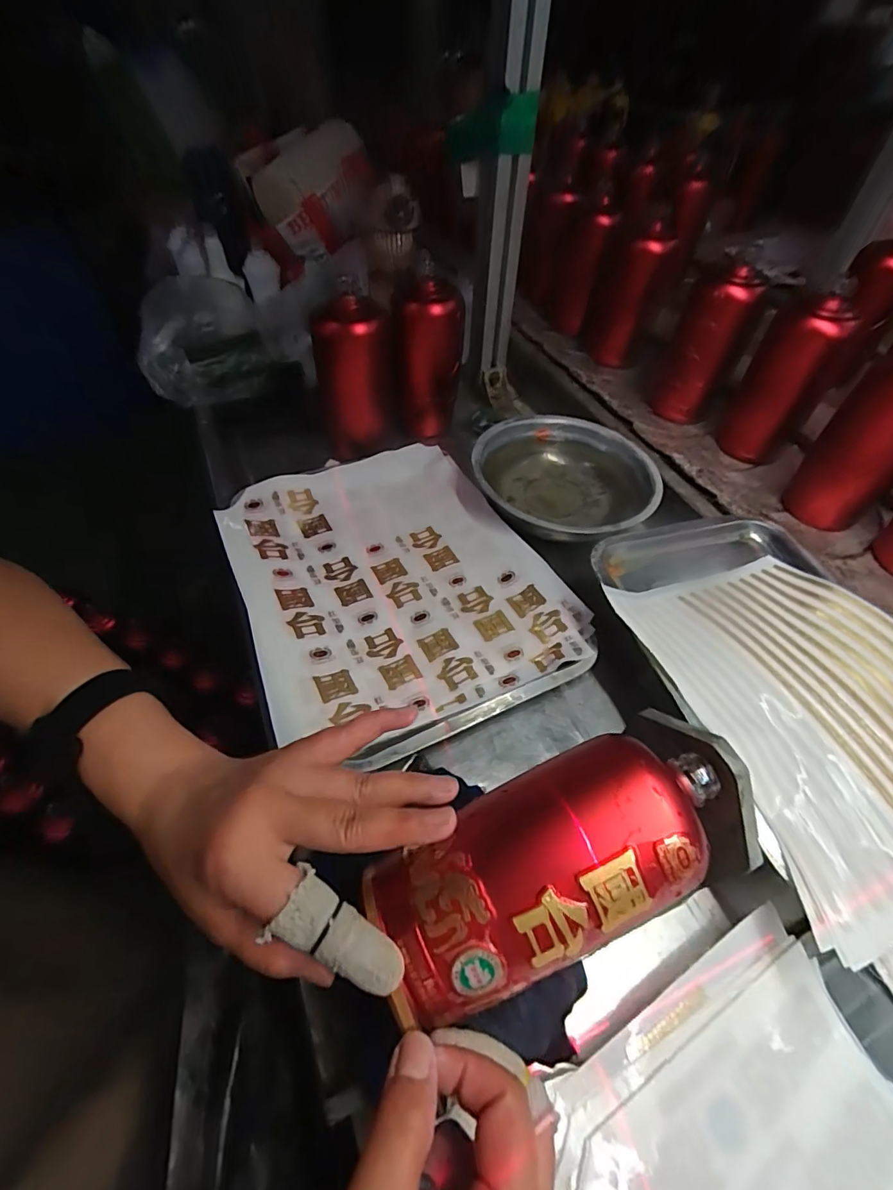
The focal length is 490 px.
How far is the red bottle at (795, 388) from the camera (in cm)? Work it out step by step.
Opposite edges: (836, 290), (744, 464)
Real span ≈ 22.3 cm
Span in pixels = √((836 - 744)² + (464 - 290)²) = 197 px
Distance = focal length × real span / span in pixels = 490 × 22.3 / 197 = 55.5 cm
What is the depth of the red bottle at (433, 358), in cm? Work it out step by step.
Opposite edges: (426, 253), (426, 443)
Real span ≈ 22.8 cm
Span in pixels = 443 - 253 = 190 px
Distance = focal length × real span / span in pixels = 490 × 22.8 / 190 = 58.8 cm
